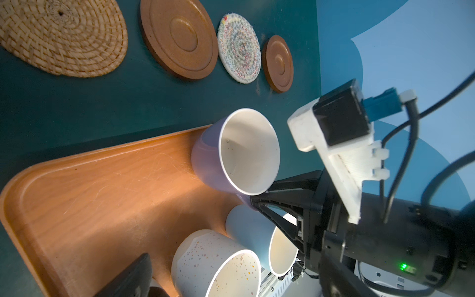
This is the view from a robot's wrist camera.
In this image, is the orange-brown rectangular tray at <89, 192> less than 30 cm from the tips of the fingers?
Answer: Yes.
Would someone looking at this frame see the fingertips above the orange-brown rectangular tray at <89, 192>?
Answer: No.
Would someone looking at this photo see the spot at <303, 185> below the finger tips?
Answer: No.
